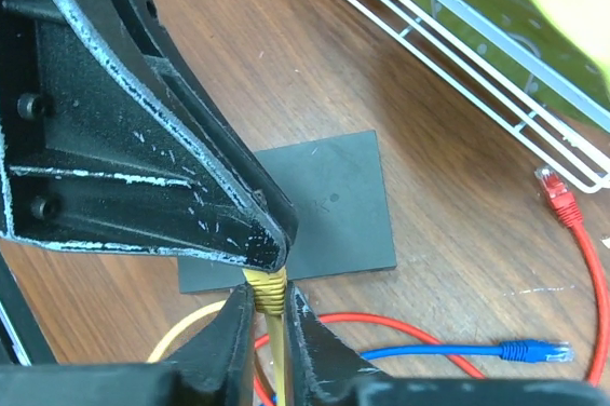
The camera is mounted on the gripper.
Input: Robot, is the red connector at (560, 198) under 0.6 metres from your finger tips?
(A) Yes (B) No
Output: A
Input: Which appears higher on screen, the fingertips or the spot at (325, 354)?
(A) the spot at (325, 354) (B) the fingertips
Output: B
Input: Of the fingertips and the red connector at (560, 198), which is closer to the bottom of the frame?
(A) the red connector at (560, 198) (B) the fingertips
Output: B
